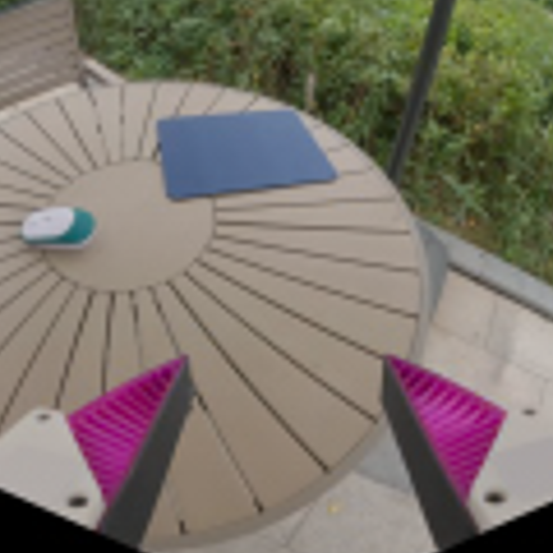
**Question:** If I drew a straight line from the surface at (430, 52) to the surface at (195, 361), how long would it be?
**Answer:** Approximately 84.5 cm.

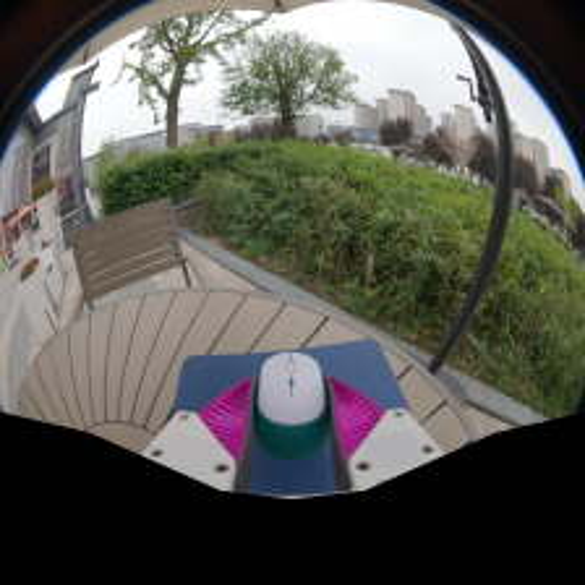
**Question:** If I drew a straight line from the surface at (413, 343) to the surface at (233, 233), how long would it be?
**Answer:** Approximately 174.8 cm.

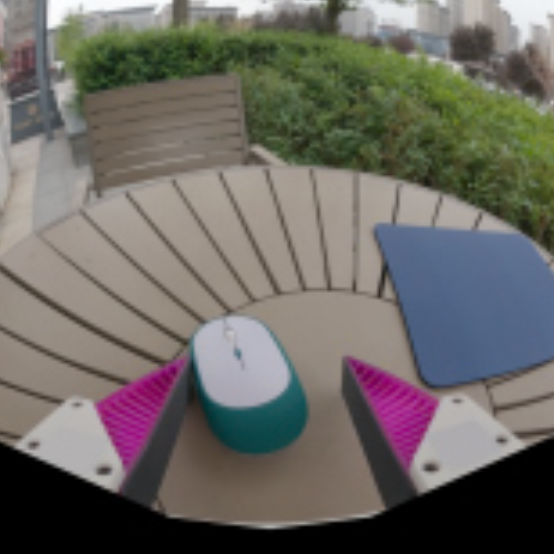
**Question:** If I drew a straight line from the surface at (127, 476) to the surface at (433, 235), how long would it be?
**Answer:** Approximately 36.1 cm.

